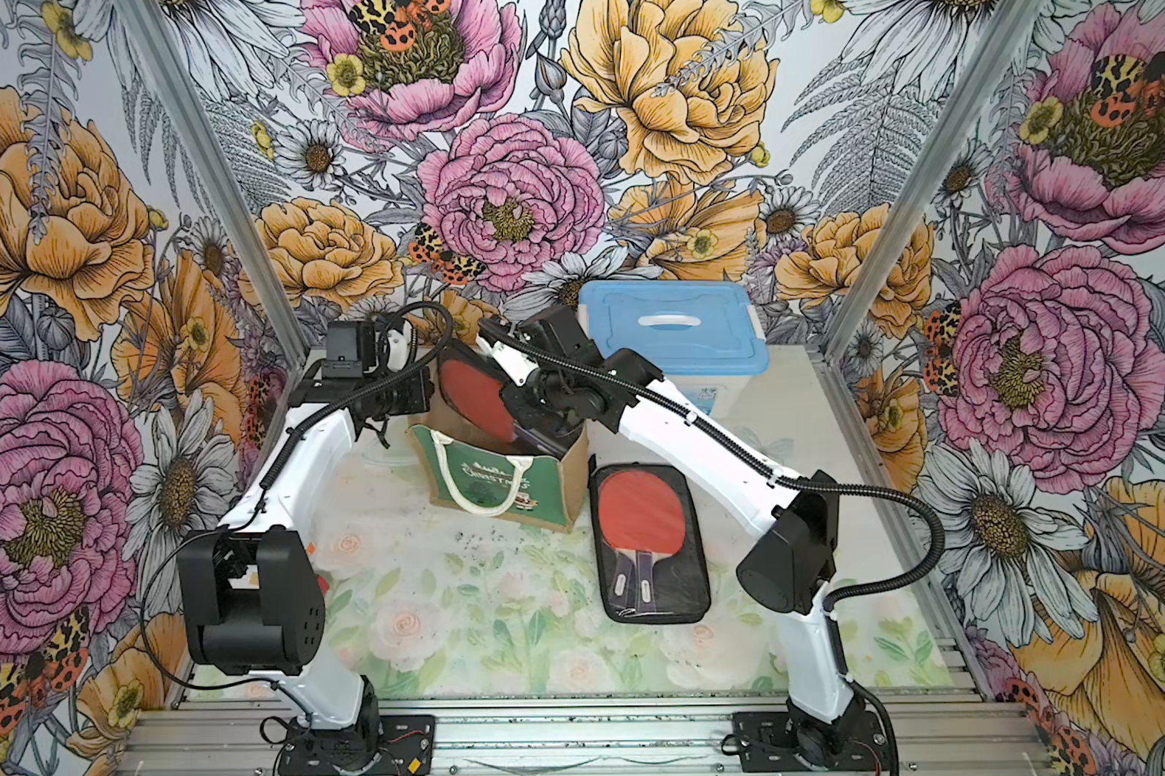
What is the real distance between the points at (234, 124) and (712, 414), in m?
0.969
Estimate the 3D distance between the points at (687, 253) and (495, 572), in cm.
70.4
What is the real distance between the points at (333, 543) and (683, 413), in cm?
66.5
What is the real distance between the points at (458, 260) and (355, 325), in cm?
48.1
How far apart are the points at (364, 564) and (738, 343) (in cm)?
75.1
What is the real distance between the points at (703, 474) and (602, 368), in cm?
15.1
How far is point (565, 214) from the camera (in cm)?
103.9
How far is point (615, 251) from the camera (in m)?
1.106
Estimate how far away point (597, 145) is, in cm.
94.5
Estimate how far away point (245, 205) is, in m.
1.007
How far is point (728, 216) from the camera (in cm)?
103.3
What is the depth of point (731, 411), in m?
1.107
